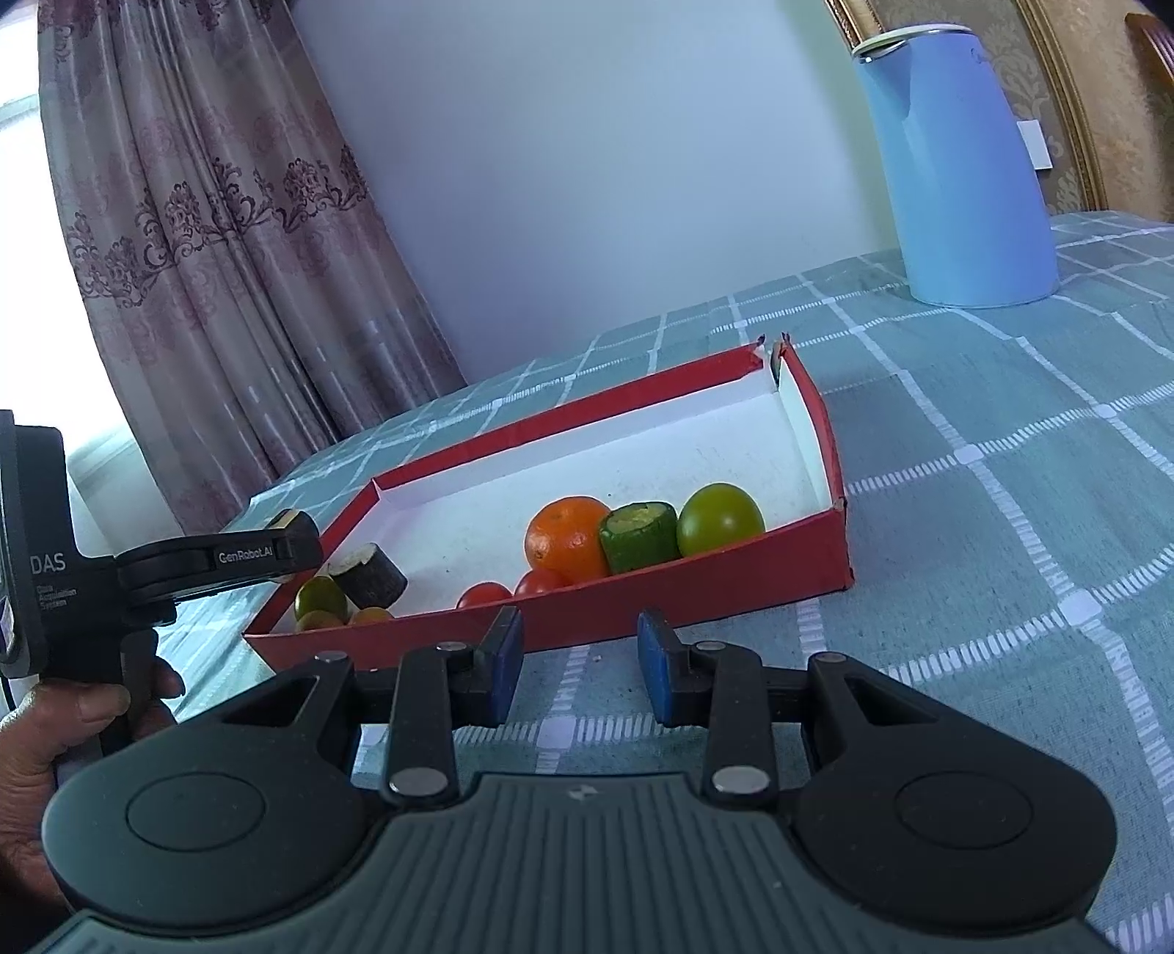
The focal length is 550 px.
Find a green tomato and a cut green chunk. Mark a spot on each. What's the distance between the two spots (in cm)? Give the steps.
Green tomato: pixel (719, 514), depth ~ 19.8 cm
Cut green chunk: pixel (637, 534), depth ~ 21.0 cm
Gap across the image ~ 3.0 cm
Depth gap = 21.0 - 19.8 = 1.2 cm
Straight-line distance = sqrt(gap across the image**2 + depth gap**2) = sqrt(3.0**2 + 1.2**2) = 3.2 cm
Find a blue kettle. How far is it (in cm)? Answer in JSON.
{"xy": [963, 187], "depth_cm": 28.8}
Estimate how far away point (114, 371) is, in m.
0.750
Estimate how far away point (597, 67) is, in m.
0.896
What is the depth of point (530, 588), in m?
0.215
